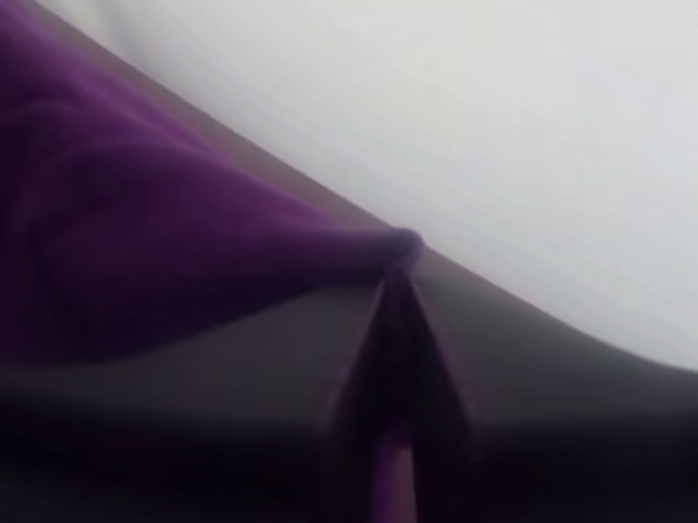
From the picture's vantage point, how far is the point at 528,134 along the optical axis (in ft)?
1.17

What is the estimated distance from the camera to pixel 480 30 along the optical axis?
1.039 feet

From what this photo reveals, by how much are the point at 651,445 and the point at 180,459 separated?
32 millimetres

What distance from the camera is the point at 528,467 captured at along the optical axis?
0.134 ft

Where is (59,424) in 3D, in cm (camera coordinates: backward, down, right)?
(-4.1, 1.3, -2.1)

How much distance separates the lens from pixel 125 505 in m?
0.04

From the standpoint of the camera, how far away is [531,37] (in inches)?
11.64

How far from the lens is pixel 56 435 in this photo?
0.137 ft

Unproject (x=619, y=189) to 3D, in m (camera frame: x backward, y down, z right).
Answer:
(-0.339, -0.037, 0.156)

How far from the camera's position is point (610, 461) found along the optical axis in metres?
0.04

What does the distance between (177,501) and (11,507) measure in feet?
0.04

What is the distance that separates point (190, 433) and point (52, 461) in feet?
0.04

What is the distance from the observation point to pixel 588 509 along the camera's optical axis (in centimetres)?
4.0

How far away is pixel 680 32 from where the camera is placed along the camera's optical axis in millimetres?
235

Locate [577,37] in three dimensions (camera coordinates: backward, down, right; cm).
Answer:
(-27.7, -10.6, 11.1)
